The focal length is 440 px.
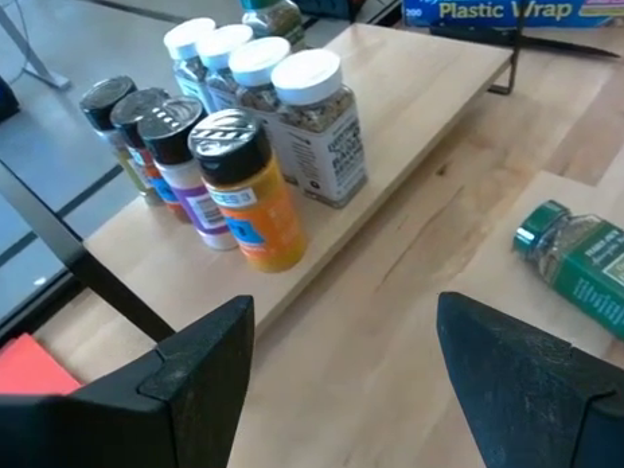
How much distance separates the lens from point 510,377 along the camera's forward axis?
0.07 meters

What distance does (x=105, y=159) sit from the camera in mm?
2011

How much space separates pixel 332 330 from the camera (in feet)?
1.06

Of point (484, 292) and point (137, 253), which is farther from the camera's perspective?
point (137, 253)

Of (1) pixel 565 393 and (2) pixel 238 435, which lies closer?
(1) pixel 565 393

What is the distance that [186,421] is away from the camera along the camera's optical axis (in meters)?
0.06

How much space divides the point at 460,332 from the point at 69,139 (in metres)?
2.54

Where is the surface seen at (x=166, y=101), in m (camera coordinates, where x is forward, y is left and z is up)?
(0.280, 0.095, 0.086)

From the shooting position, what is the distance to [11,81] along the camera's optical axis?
2675 millimetres

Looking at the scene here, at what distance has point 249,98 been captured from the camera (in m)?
0.31

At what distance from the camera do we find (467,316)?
0.297ft

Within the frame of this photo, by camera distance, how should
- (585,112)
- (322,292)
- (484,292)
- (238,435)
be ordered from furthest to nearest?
(585,112)
(322,292)
(484,292)
(238,435)

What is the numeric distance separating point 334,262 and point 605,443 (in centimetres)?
30.9

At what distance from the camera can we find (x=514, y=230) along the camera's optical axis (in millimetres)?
345

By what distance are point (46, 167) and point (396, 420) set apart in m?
2.30

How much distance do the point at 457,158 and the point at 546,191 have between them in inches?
3.23

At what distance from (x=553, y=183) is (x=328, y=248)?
20.1 cm

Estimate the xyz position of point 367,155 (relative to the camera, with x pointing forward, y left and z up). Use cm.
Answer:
(37.2, -4.7, 6.7)

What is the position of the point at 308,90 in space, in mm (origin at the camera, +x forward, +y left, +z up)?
(265, 2, 87)

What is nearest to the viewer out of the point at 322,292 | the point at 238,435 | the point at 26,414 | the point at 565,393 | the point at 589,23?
the point at 26,414

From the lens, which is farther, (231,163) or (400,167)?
(400,167)

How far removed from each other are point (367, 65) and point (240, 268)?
26.9 cm

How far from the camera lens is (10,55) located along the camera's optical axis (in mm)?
2823
